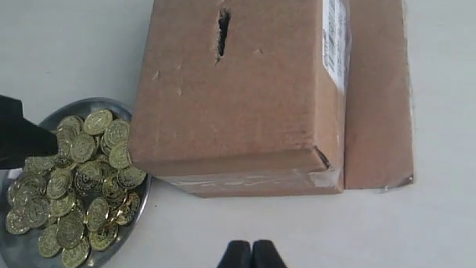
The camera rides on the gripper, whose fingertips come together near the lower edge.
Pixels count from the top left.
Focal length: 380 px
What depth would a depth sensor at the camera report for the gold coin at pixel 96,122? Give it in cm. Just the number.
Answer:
42.9
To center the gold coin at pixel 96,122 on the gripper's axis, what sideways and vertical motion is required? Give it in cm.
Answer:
left: 16.4 and down: 3.7
